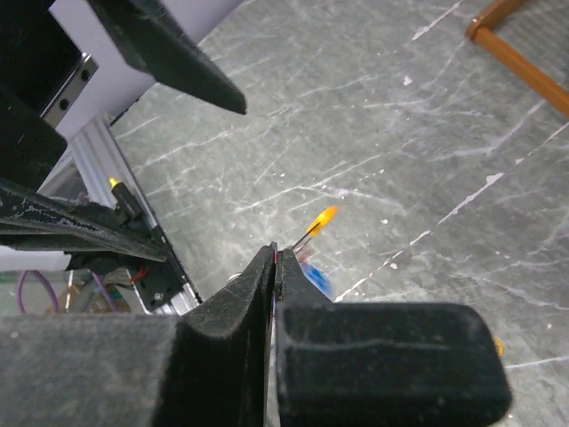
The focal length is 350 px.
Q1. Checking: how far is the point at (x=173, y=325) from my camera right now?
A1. 3.3 centimeters

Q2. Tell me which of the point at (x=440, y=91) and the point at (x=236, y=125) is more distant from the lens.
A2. the point at (x=236, y=125)

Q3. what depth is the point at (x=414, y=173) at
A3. 46.6 centimeters

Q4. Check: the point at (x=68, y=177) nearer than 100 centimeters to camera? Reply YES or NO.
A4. YES

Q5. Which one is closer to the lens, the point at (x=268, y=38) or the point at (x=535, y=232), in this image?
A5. the point at (x=535, y=232)

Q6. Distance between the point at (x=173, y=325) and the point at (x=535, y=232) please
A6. 48.0 centimeters

